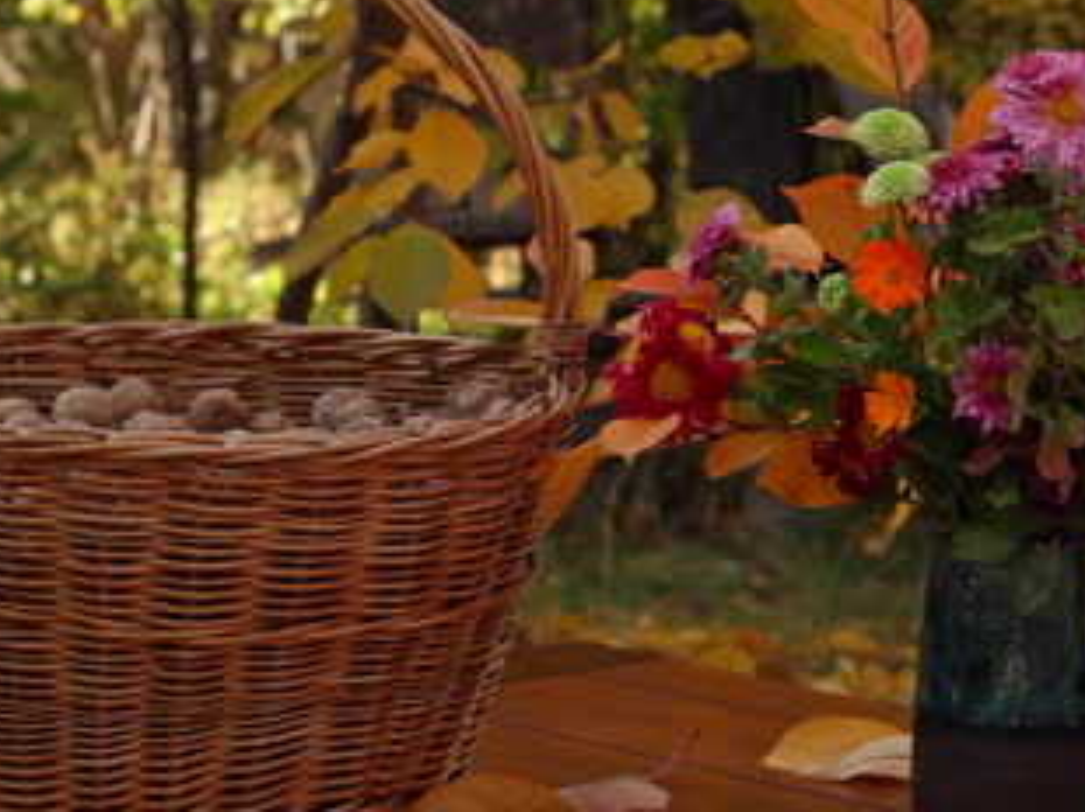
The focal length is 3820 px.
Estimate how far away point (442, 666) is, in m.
1.854
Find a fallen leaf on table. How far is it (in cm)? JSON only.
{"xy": [845, 750], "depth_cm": 206.0}
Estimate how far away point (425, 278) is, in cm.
233.8
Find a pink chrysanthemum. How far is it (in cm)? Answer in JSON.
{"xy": [1069, 110], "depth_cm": 164.5}
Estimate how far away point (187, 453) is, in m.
1.716
